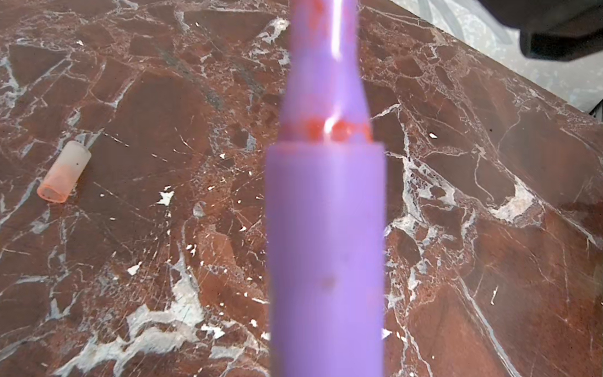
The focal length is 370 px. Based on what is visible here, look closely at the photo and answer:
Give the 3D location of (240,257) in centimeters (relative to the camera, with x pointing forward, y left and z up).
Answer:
(24.1, 3.8, -4.2)

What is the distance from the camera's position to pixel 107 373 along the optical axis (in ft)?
0.631

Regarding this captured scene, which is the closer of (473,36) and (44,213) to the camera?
(44,213)

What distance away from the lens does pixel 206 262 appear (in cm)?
23.6

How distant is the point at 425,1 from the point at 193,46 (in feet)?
1.225

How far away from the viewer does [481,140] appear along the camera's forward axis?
1.191ft

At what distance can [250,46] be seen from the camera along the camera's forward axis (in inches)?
14.69

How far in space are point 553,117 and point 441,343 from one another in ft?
1.063

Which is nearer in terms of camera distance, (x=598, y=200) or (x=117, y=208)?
(x=117, y=208)

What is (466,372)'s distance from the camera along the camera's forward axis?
22.4 cm

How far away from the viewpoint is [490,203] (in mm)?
313

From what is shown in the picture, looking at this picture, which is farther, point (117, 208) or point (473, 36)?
point (473, 36)

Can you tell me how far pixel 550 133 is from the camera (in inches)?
15.59

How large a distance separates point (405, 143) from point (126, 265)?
0.242 metres

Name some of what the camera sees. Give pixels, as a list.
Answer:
- purple pen (326,265)

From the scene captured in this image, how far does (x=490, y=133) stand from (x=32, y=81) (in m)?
0.403

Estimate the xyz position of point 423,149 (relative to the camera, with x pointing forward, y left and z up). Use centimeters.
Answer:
(33.6, -11.4, 3.3)

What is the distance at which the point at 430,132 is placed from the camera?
0.353 m
